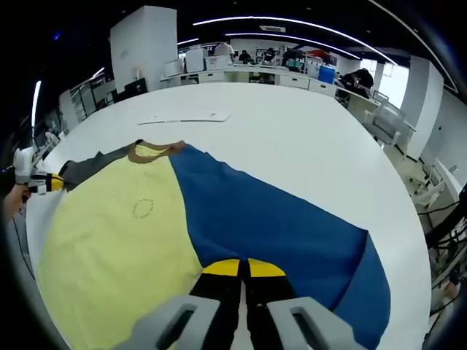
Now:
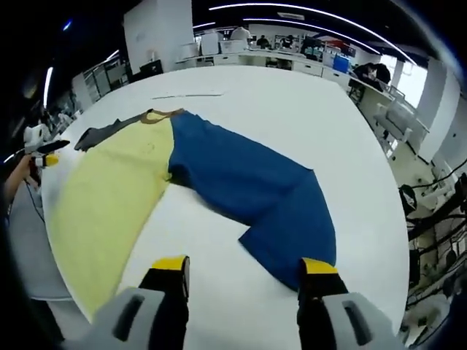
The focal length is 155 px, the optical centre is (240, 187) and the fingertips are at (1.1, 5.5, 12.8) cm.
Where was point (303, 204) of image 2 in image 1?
[367, 278]
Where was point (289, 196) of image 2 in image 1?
[356, 272]
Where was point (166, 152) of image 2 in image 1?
[175, 218]
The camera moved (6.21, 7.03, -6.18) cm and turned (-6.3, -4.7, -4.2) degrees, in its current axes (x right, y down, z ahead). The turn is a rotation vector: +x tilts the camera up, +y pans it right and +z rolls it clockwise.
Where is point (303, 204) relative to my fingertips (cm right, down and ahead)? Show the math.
Same point in image 1: (367, 278)
Lens distortion: too large to triangulate
Depth: about 16.1 cm
Right of the camera: about 6.9 cm
Down from the camera: about 1.9 cm
Offset = (right, down, depth) - fingertips = (6.9, 1.9, 16.1) - (1.1, 5.5, 12.8) = (5.8, -3.6, 3.3) cm
Between the fingers? no
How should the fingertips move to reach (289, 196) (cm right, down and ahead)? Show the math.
Same point in image 1: (356, 272)
Lens distortion: too large to triangulate
Depth: about 16.8 cm
Right of the camera: about 5.5 cm
Down from the camera: about 1.0 cm
Offset = (right, down, depth) - fingertips = (5.5, 1.0, 16.8) - (1.1, 5.5, 12.8) = (4.4, -4.5, 4.0) cm
Between the fingers? no
